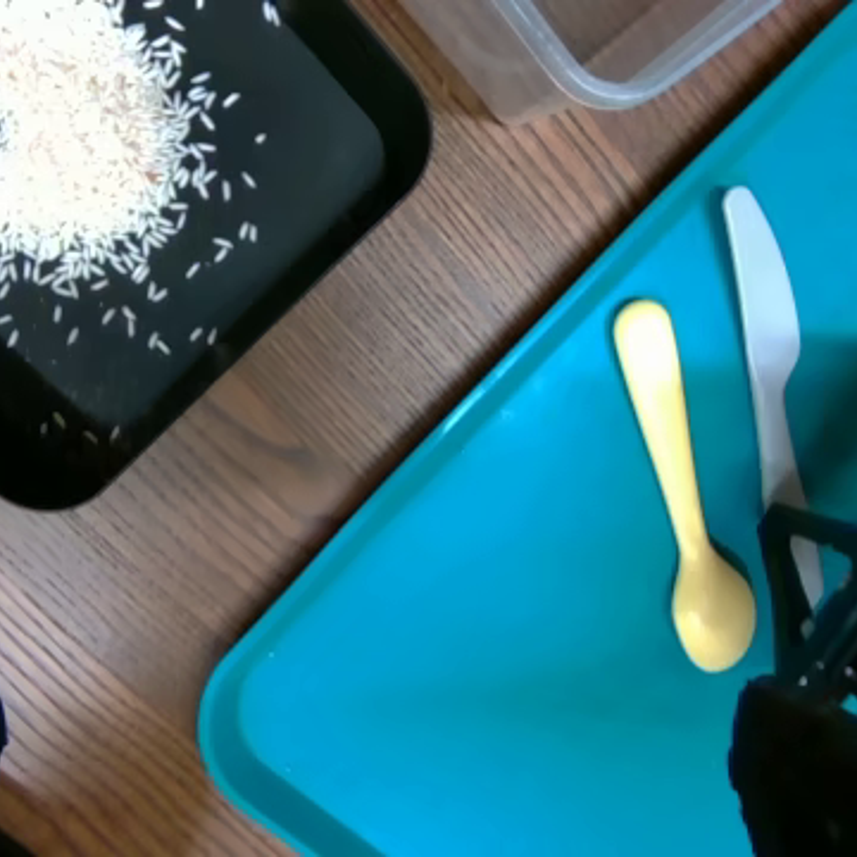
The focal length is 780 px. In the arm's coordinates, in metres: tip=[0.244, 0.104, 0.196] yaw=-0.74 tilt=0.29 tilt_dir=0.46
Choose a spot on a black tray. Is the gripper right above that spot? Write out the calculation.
Black tray: pixel (332, 98)
Where the gripper would land: (308, 421)
Error right in the picture ≈ 0.009 m
Error up in the picture ≈ 0.115 m
Picture right, in the arm's axes = (cos(yaw), sin(yaw)) = (cos(-0.74), sin(-0.74)) = (0.738, -0.674)
Picture up, in the arm's axes = (-sin(yaw), cos(yaw)) = (0.674, 0.738)
Move = error right × picture right + error up × picture up = 0.009 × (0.738, -0.674) + 0.115 × (0.674, 0.738) = (0.084, 0.079) m
New position = tip + move = (0.244, 0.104) + (0.084, 0.079) = (0.328, 0.183) m
Length of the move = √(0.084² + 0.079²) = 0.115 m
Lined up (within 0.02 m)? 0.115 ≥ 0.02, so no
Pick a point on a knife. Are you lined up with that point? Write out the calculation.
Knife: pixel (765, 298)
Where the gripper would land: (308, 421)
Error right in the picture ≈ 0.175 m
Error up in the picture ≈ 0.047 m
Picture right, in the arm's axes = (cos(yaw), sin(yaw)) = (cos(-0.74), sin(-0.74)) = (0.738, -0.674)
Picture up, in the arm's axes = (-sin(yaw), cos(yaw)) = (0.674, 0.738)
Move = error right × picture right + error up × picture up = 0.175 × (0.738, -0.674) + 0.047 × (0.674, 0.738) = (0.161, -0.083) m
New position = tip + move = (0.244, 0.104) + (0.161, -0.083) = (0.405, 0.021) m
Length of the move = √(0.161² + (-0.083)²) = 0.181 m
Lined up (within 0.02 m)? 0.181 ≥ 0.02, so no
